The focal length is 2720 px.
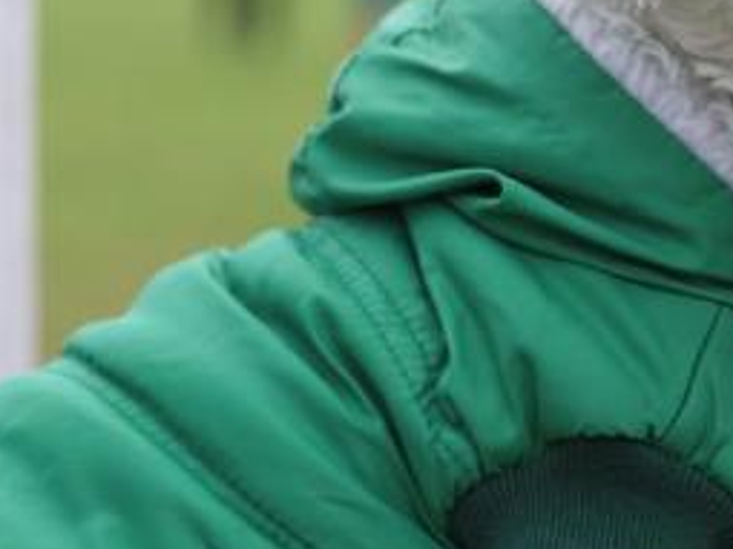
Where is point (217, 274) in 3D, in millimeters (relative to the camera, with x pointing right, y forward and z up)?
(-125, 2284, 0)

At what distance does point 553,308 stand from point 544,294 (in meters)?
0.02

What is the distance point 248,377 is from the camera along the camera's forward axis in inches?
85.4

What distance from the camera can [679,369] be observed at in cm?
212

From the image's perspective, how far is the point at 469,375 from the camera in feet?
6.96

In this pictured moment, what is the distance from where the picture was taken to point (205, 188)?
33.0 ft

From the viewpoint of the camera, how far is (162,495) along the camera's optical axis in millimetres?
2127

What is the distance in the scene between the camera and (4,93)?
8.00 ft

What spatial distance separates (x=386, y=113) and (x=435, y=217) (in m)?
0.10

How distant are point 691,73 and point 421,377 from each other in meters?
0.39

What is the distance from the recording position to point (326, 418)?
215cm

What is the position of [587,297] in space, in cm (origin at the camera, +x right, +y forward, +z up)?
(18, 215, -2)

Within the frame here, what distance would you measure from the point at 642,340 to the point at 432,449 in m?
0.19

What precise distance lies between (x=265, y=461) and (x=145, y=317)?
196 millimetres

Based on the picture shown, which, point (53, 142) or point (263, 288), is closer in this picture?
point (263, 288)

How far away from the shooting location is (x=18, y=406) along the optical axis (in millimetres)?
2195

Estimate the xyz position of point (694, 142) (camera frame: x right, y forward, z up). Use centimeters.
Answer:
(27, 226, 11)

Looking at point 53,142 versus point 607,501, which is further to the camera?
point 53,142

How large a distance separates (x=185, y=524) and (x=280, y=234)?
0.29 meters

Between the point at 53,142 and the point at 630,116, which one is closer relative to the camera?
the point at 630,116

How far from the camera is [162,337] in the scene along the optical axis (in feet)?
7.29
